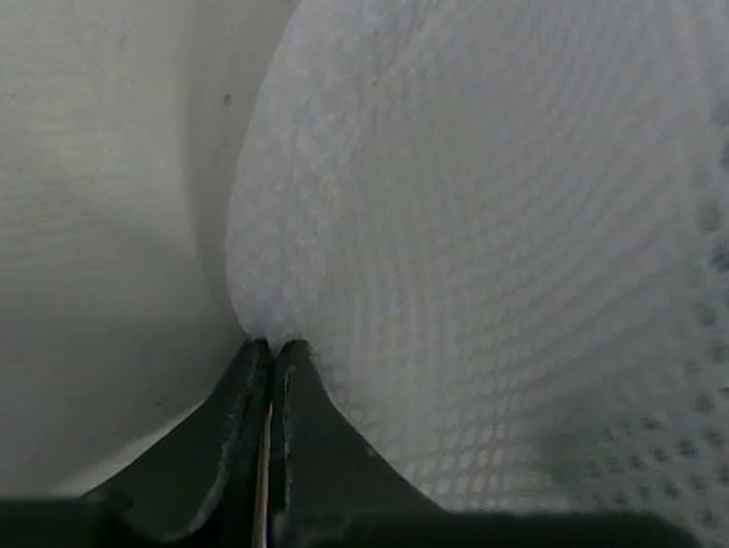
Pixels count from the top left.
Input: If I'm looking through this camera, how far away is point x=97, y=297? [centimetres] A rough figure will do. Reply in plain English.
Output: It's roughly 12 cm from the lens.
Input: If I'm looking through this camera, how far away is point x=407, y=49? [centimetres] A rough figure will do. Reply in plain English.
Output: It's roughly 14 cm from the lens.
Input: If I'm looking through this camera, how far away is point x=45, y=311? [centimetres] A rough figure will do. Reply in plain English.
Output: It's roughly 12 cm from the lens.
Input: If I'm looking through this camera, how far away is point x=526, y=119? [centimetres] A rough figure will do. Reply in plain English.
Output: It's roughly 14 cm from the lens.
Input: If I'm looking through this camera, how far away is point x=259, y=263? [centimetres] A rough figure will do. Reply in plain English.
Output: It's roughly 14 cm from the lens.
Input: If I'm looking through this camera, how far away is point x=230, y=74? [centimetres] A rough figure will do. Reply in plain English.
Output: It's roughly 12 cm from the lens.
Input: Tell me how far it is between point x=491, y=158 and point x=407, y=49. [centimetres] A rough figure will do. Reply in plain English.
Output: 3 cm or so.
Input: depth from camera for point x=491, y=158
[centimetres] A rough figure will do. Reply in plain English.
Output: The camera is 14 cm from point x=491, y=158.
